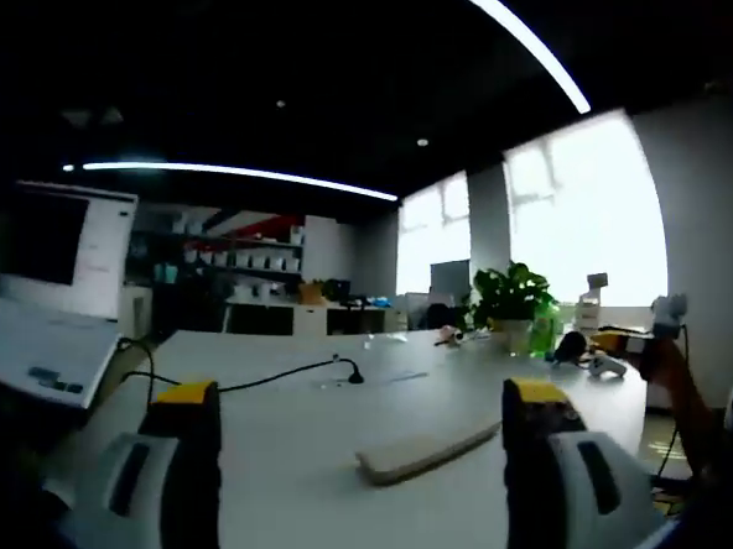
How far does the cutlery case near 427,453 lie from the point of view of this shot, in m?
approx. 0.264 m
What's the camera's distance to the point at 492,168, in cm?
approx. 263.5 cm
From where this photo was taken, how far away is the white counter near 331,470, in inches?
approx. 9.6 in
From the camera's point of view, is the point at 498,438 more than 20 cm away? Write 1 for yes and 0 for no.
1
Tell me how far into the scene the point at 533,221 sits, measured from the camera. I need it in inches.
approx. 86.6 in
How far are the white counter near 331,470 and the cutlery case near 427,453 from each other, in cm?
approx. 12.1 cm
